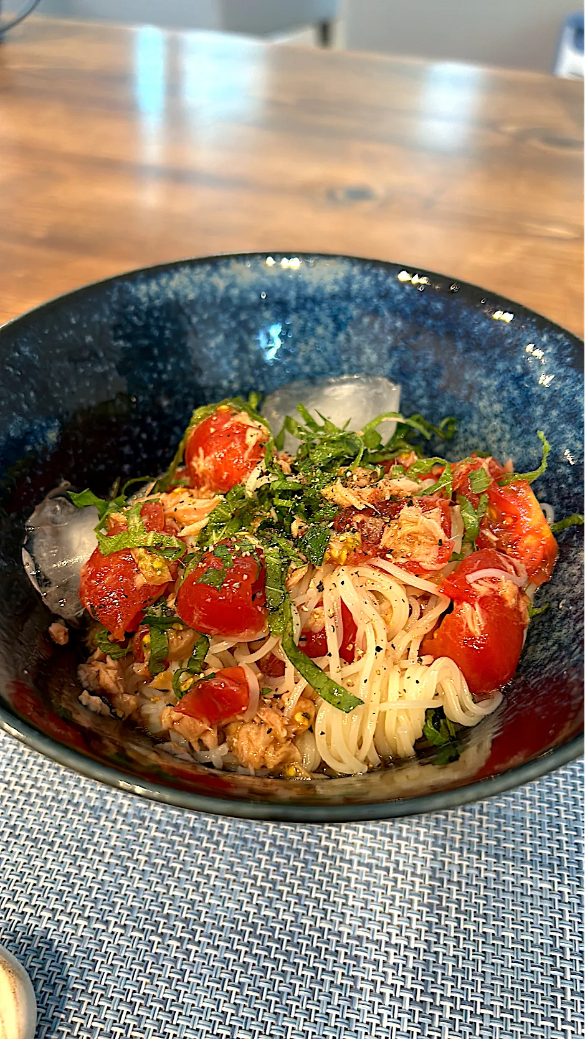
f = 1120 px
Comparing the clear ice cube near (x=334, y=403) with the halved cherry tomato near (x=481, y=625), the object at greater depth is the clear ice cube.
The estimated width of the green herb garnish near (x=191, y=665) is six millimetres.
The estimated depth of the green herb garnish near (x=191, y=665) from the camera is two hundred fifty-eight millimetres.
